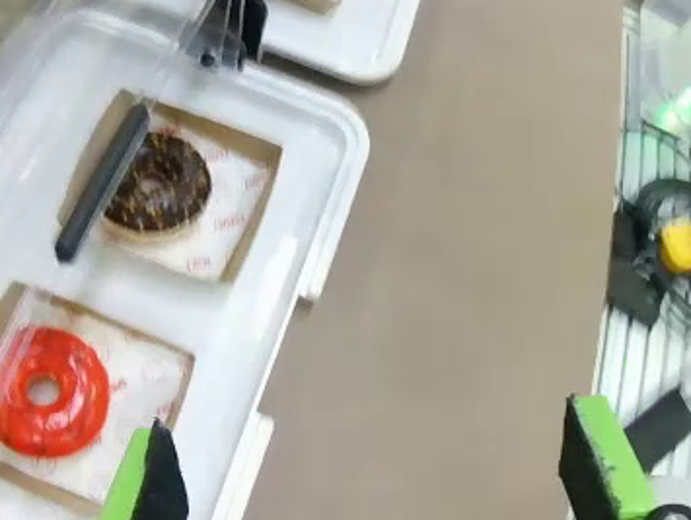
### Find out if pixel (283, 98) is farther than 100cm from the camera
Nope.

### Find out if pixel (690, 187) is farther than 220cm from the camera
Nope.

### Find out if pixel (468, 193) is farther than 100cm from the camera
Nope.

